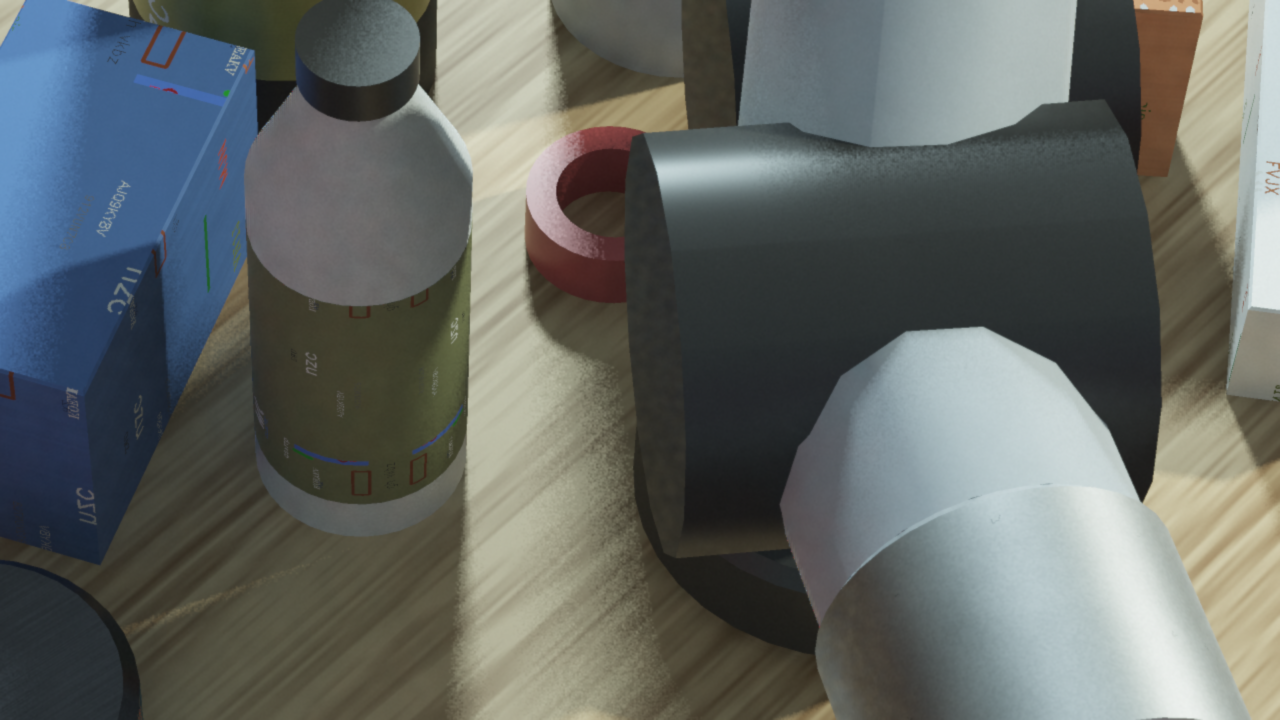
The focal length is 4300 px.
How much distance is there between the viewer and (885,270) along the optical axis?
837mm

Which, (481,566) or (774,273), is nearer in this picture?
(774,273)

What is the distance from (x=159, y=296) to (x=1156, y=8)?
285 millimetres

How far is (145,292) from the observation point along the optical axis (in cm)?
110.8

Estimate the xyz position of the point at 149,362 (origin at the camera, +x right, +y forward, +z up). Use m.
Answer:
(-0.129, 1.131, -0.001)

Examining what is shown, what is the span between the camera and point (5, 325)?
1090mm

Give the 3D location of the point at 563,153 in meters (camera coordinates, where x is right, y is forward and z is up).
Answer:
(-0.021, 1.207, 0.058)

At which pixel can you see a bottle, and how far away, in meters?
[359, 280], 1.060 meters

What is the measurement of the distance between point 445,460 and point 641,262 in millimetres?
266

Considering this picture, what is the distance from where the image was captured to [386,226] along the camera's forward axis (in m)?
1.052

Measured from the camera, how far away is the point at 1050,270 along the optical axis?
2.757 feet

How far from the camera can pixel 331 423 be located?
43.66 inches

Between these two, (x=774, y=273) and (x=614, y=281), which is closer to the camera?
(x=774, y=273)

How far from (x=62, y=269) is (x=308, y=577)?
4.24 inches

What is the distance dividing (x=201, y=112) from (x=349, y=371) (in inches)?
3.62

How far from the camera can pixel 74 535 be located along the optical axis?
113.0 centimetres

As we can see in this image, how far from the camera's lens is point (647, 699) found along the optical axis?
44.15 inches

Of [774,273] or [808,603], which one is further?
[808,603]
